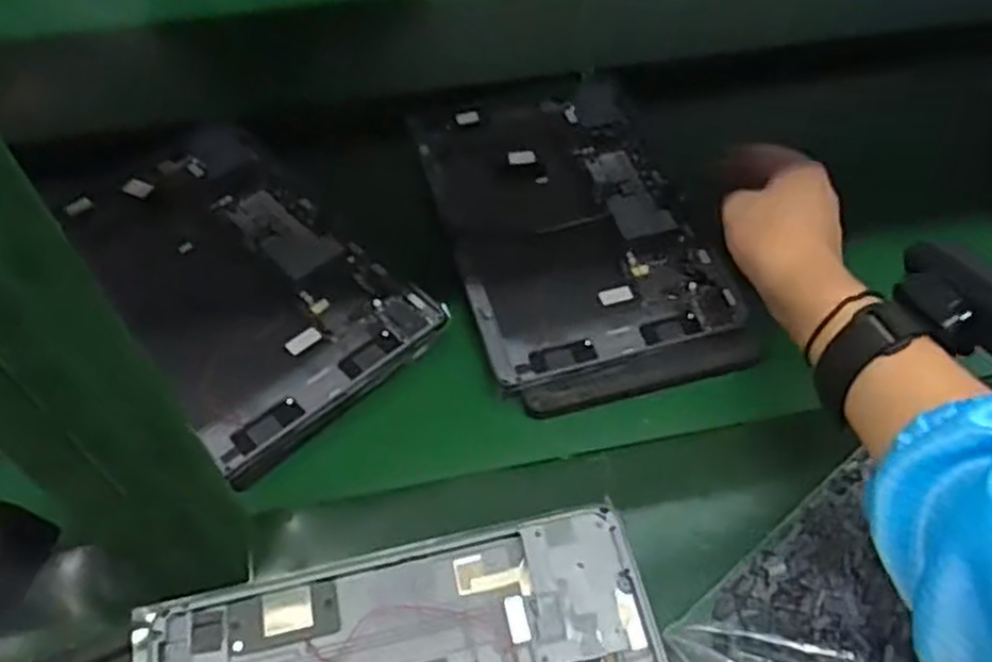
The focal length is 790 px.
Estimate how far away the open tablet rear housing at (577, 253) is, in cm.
55.0
